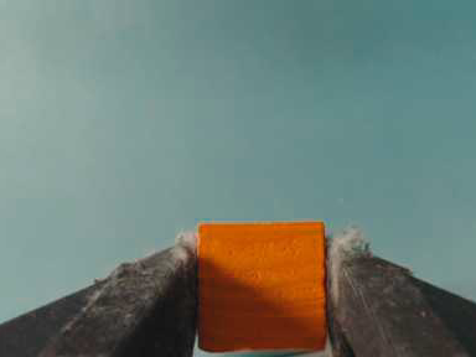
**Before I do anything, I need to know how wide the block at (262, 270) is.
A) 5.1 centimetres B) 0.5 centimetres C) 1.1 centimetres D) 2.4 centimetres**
D) 2.4 centimetres

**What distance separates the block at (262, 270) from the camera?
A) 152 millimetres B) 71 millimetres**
A) 152 millimetres

